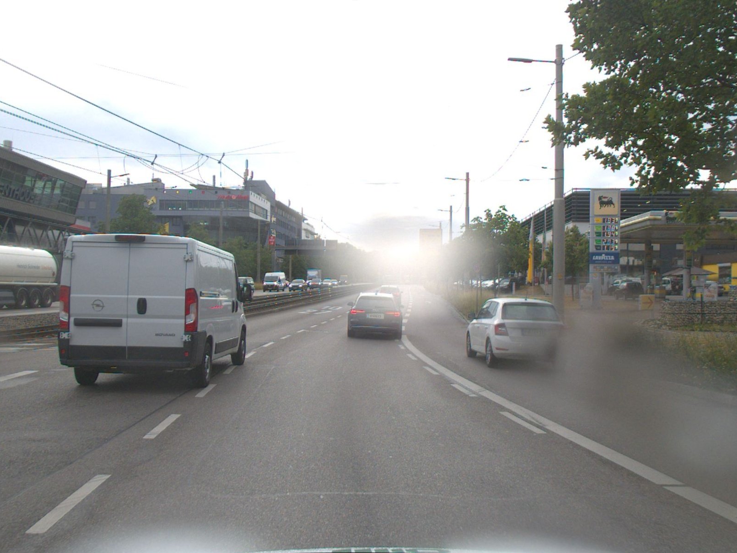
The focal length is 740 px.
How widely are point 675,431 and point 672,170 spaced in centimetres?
707

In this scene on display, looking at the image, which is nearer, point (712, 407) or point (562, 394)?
point (712, 407)

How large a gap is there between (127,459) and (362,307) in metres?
16.4

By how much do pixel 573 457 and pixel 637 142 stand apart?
9.65 meters

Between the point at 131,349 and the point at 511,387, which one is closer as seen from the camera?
the point at 131,349

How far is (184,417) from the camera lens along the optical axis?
9.21 meters

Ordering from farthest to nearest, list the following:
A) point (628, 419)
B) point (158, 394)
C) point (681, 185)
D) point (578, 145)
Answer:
point (681, 185)
point (578, 145)
point (158, 394)
point (628, 419)

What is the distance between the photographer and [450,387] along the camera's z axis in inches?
506

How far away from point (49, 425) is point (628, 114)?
1152cm

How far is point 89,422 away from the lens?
867 centimetres

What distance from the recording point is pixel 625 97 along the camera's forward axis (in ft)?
41.7

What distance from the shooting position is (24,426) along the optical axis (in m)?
8.33

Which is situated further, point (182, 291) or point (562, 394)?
point (562, 394)

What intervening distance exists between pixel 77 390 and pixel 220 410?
2509 mm

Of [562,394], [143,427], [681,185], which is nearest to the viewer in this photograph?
[143,427]

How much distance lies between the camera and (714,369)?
39.4 feet

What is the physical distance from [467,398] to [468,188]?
58245 mm

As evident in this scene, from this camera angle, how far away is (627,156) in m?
15.0

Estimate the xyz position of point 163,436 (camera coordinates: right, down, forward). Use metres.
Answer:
(-2.19, 1.62, 7.88)

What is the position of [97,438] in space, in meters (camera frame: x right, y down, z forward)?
(-2.84, 1.62, 7.74)

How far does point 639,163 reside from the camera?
14319 millimetres

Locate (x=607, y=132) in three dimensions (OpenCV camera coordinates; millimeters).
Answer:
(4195, -2414, 13155)

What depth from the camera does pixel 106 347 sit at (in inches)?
398
